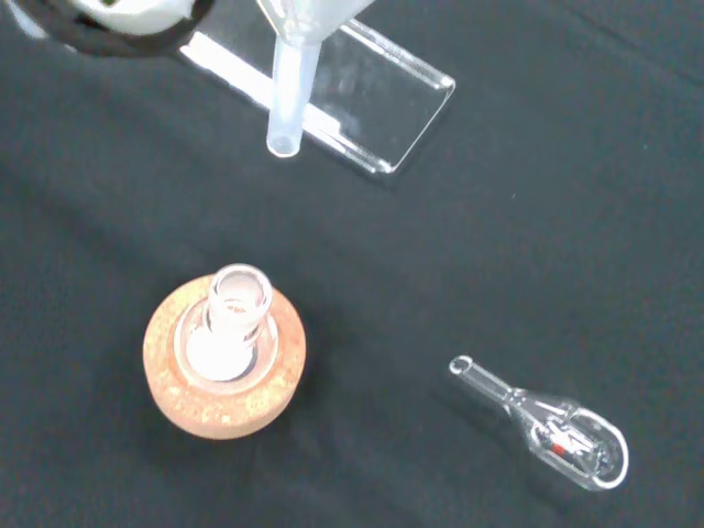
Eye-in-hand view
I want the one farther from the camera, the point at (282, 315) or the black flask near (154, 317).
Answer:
Black flask not found.
